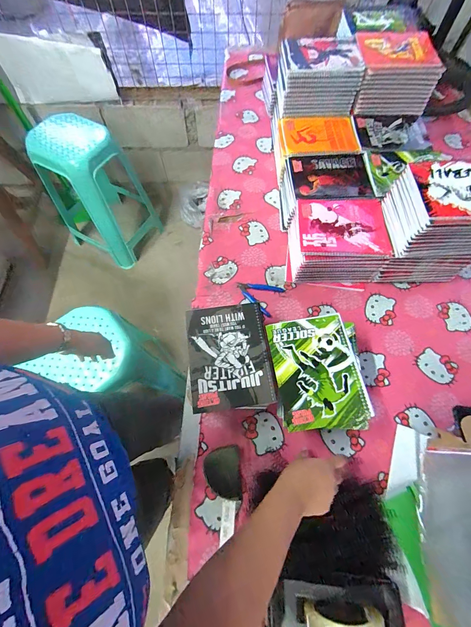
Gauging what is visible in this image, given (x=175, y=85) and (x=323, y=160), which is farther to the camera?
(x=175, y=85)

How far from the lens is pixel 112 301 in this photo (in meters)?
1.503

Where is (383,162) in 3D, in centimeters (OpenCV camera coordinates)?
(38.1, -38.9, 72.2)

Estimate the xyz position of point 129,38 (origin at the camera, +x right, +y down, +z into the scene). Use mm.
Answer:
(-428, -1115, 1138)

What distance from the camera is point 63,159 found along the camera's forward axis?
1.071 meters

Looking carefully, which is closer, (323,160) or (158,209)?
(323,160)

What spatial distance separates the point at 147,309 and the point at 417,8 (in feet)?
5.201

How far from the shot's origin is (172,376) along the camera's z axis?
1.075 metres

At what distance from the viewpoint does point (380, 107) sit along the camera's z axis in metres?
0.788

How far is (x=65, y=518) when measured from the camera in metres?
0.208

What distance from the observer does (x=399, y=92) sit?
75.6 cm

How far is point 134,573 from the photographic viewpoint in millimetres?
228

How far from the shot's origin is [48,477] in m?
0.214

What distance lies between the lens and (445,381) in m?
0.614

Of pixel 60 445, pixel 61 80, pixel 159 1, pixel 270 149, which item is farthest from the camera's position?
pixel 61 80

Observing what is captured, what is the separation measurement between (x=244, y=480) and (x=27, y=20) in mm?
1703

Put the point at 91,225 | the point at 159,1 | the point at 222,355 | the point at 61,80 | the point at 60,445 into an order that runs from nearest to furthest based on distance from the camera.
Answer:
the point at 60,445, the point at 222,355, the point at 159,1, the point at 61,80, the point at 91,225

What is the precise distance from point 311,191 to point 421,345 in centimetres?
44.5

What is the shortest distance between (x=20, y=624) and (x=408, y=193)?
757 mm

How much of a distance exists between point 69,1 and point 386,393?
165.6 centimetres

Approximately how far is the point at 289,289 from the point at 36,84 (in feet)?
4.795

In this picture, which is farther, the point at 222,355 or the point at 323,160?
the point at 323,160

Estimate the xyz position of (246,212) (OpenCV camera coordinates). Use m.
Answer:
(0.031, -0.292, 0.811)
